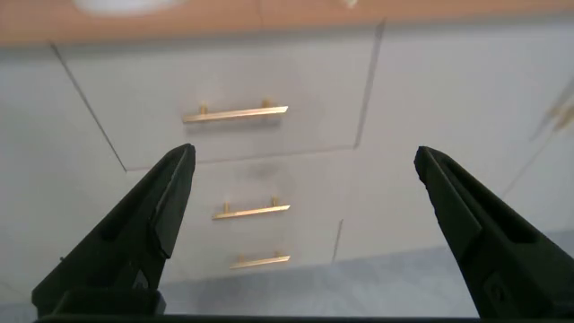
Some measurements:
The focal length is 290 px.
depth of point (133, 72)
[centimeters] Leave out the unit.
37.6
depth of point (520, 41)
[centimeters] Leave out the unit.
42.3
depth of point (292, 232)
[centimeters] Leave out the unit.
69.3
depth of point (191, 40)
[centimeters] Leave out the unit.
35.7
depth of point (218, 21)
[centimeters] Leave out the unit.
33.9
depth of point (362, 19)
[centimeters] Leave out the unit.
35.7
